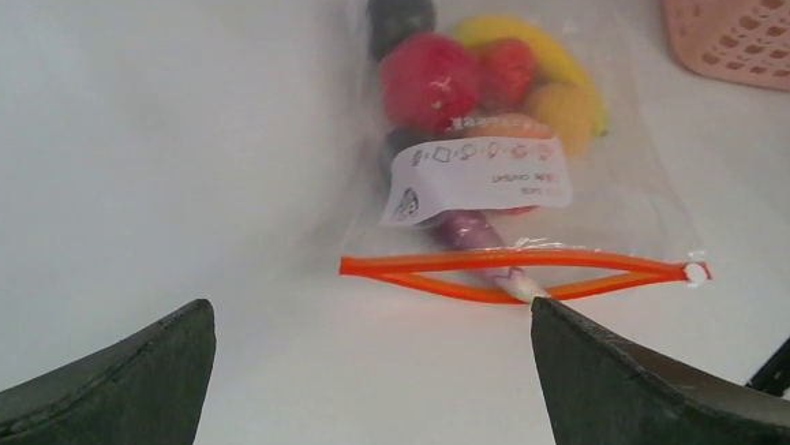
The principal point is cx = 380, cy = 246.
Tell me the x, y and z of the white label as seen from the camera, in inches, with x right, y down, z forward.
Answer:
(2.4, -1.9, 13.3)
